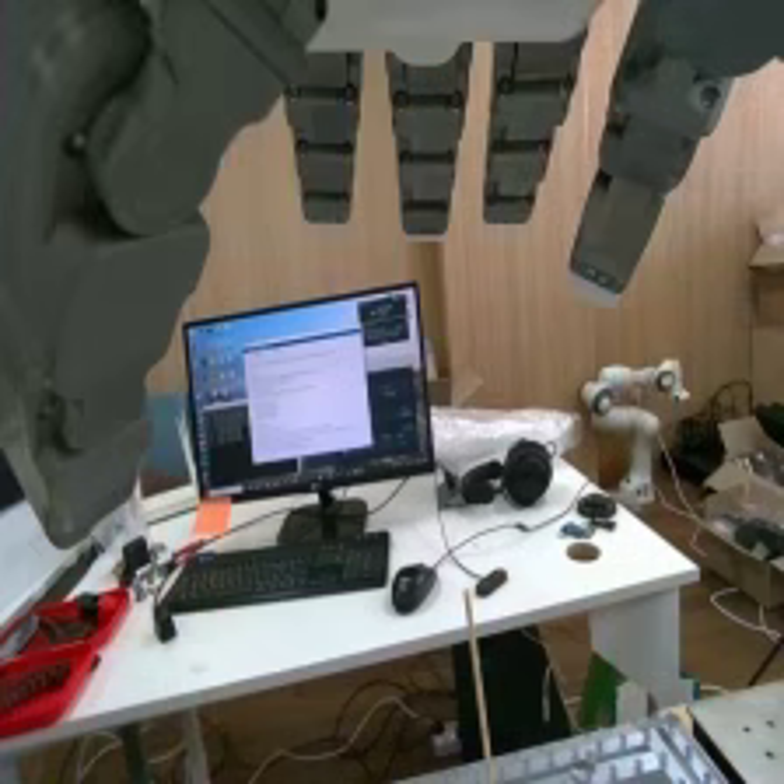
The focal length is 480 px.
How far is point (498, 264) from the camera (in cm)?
264.3
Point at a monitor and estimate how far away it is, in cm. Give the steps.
Position in the image: (320, 397)
Edges: (195, 428), (425, 405)
Span in the image = sqrt((425 - 195)^2 + (428 - 405)^2) = 231 px
Physical span: about 52.3 cm
Distance = focal length * physical span / span in the image = 480 * 52.3 / 231 = 108.7 cm
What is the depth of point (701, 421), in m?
3.00
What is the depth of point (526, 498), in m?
1.06
